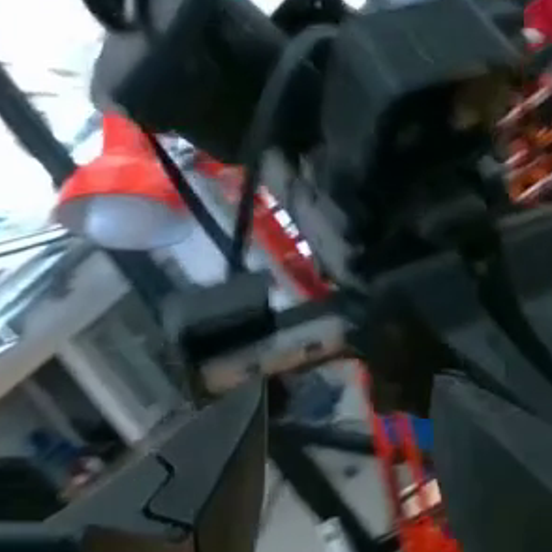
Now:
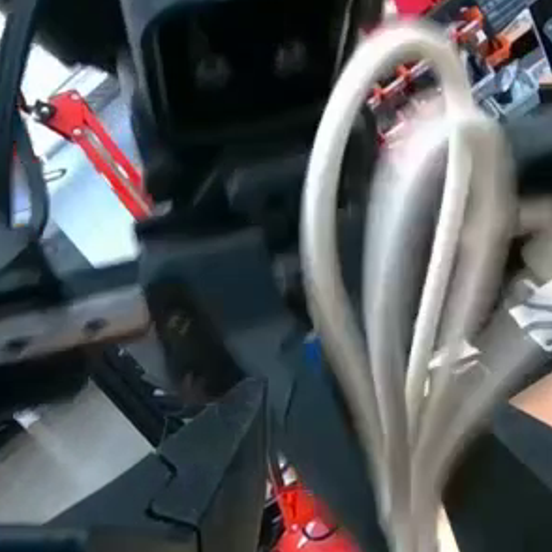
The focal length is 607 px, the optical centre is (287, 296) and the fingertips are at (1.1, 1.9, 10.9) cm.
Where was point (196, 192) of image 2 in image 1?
[385, 231]
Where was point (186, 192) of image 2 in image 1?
[376, 233]
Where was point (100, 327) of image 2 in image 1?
[318, 349]
